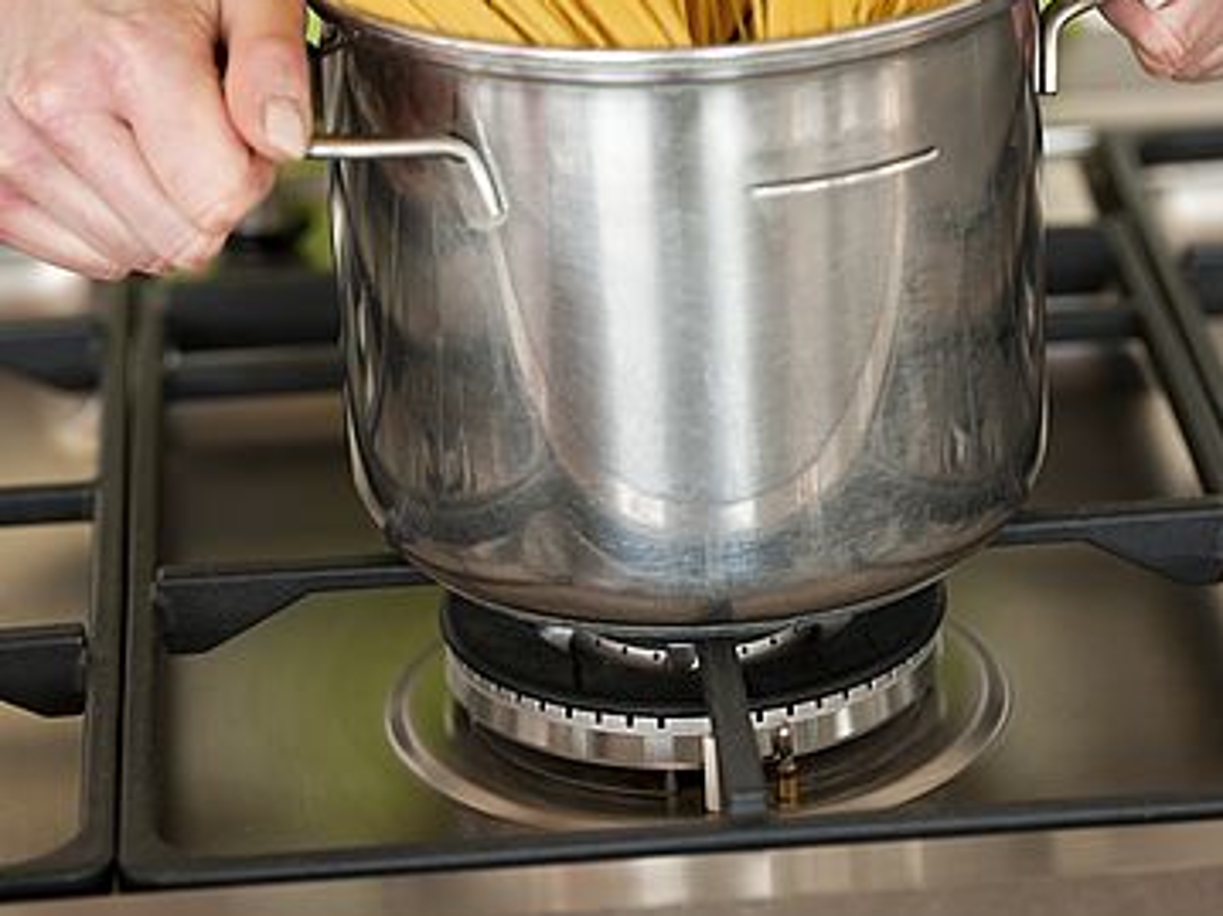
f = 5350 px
From the camera's point of view, which is nearer: the black cast iron grate near [1122, 532] or the pot rim near [679, 52]? pot rim
Camera-to-stainless steel pot near [696, 308] range? Use feet. Round it. Digits only. 4
From this vantage point, how far off is the stove burner near [686, 795]? Use feet. Round it. Digits only. 5
